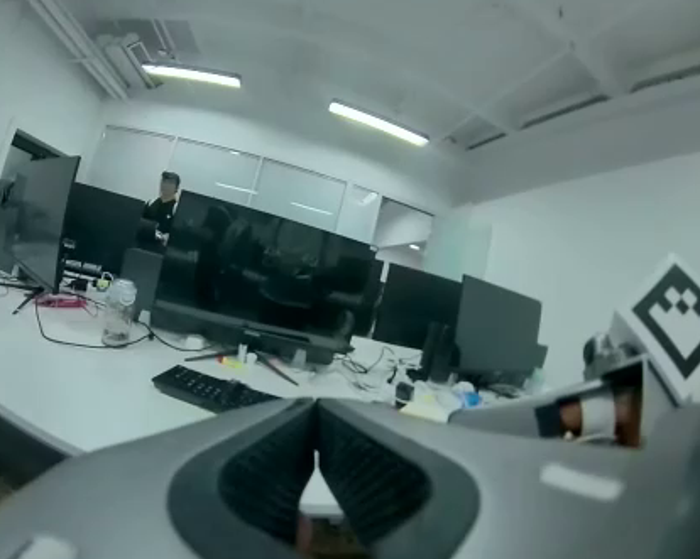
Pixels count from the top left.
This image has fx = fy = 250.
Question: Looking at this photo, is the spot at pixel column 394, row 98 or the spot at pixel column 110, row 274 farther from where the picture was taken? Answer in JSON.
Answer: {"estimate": "spot at pixel column 394, row 98"}

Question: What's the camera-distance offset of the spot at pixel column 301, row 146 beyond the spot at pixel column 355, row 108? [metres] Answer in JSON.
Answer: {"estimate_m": 0.63}

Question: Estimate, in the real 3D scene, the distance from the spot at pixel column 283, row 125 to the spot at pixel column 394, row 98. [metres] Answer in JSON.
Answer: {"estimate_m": 1.50}

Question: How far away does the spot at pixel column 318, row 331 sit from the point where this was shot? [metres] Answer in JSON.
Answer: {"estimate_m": 0.77}

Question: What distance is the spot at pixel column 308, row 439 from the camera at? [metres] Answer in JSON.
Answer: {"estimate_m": 0.10}

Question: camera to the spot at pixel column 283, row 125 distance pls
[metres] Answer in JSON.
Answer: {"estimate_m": 2.94}

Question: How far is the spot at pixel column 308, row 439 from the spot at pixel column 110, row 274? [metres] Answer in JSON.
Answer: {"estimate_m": 1.36}

